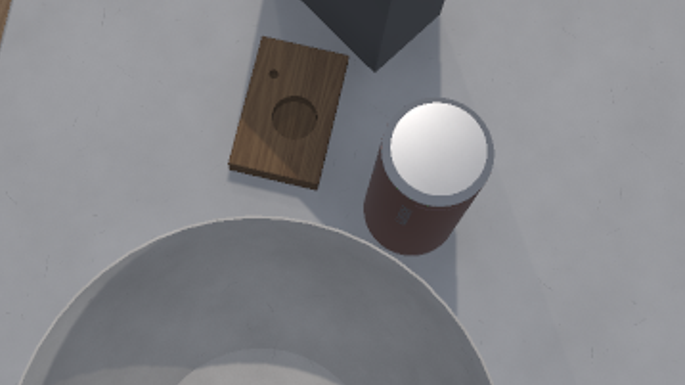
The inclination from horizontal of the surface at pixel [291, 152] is 0 degrees.
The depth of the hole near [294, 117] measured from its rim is 11 mm.
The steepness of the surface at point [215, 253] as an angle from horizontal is 74 degrees.
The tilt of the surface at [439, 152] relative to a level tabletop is 0 degrees.
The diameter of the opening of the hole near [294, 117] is 26 mm.
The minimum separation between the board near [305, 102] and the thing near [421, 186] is 27 mm.
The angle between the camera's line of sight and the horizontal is 76 degrees.
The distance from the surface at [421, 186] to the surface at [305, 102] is 158 mm.
